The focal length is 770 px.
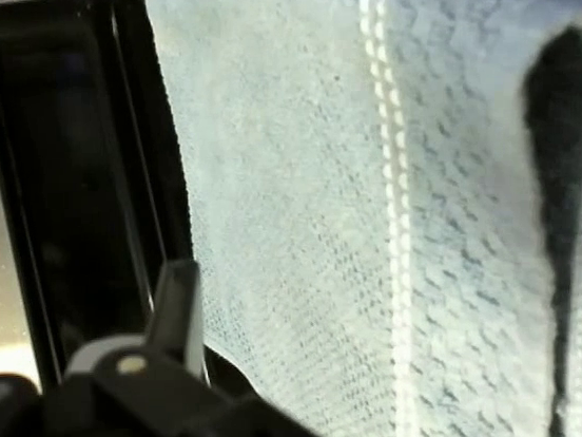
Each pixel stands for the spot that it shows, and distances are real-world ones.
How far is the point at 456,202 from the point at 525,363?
0.037 m

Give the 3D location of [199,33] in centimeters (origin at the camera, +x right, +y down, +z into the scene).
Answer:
(-4.1, -8.3, 34.7)

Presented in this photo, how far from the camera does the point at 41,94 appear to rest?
0.708m

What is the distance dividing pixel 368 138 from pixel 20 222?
50.5cm

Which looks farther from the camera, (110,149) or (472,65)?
(110,149)

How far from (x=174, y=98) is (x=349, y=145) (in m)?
0.226

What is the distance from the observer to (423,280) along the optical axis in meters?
0.196

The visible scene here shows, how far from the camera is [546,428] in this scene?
0.160 m

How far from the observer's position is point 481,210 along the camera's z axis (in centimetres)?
16.2

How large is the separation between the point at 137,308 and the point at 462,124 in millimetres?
592

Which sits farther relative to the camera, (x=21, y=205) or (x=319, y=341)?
(x=21, y=205)

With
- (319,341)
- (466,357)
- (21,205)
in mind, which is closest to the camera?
(466,357)

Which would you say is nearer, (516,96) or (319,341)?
(516,96)

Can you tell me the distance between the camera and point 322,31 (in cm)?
21.8

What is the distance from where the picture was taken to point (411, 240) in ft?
0.646

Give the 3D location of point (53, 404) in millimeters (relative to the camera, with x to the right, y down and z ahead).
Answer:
(-35, 27, 113)

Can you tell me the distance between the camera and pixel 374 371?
24.1cm

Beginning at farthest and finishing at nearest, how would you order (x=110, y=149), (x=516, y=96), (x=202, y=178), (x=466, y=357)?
1. (x=110, y=149)
2. (x=202, y=178)
3. (x=466, y=357)
4. (x=516, y=96)

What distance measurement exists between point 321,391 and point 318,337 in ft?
0.079

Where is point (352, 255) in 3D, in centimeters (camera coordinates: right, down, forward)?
(1.9, 1.2, 24.2)

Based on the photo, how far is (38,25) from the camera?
0.715 metres

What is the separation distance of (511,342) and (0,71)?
627 mm

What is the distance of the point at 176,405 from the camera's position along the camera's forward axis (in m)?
0.103
